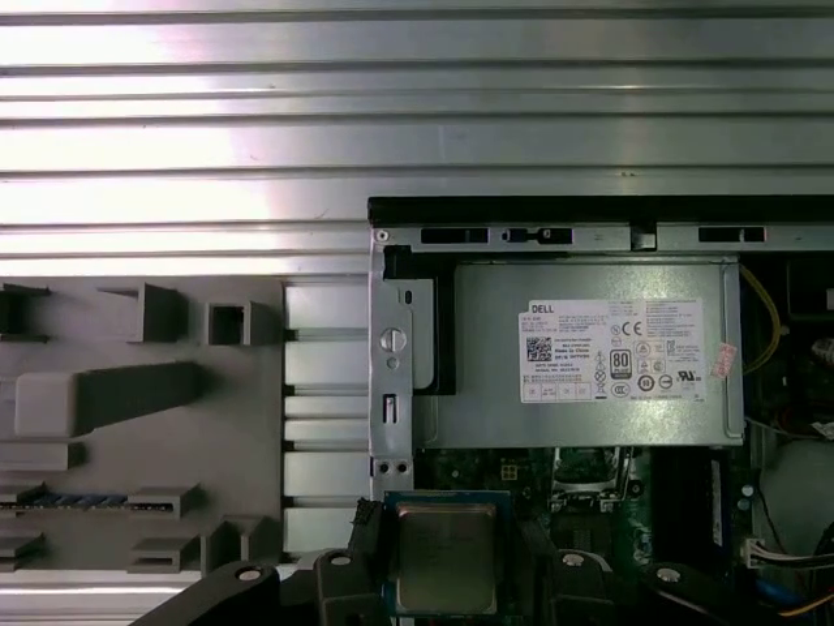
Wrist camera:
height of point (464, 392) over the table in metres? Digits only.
0.156
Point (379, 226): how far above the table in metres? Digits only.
0.168
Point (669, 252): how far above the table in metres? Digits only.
0.163
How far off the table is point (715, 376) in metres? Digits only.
0.156
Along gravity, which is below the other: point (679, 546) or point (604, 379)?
point (679, 546)
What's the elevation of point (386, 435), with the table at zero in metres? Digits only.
0.170
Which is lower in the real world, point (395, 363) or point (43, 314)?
point (43, 314)
